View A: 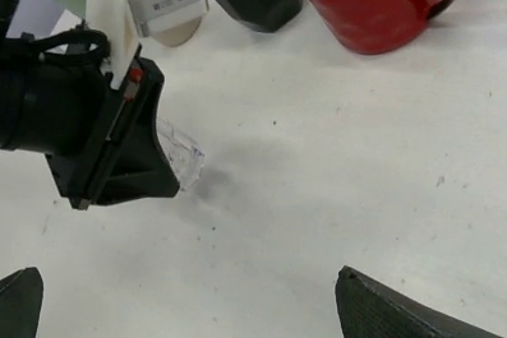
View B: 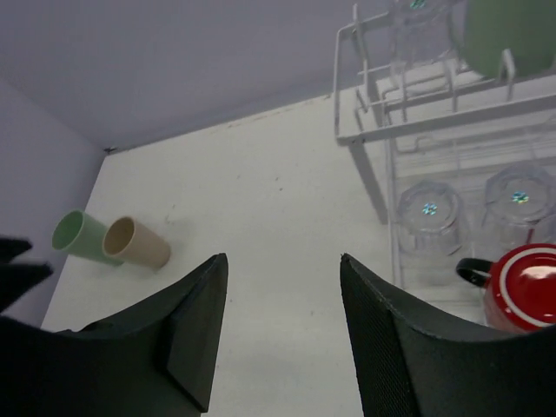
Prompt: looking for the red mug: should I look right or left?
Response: right

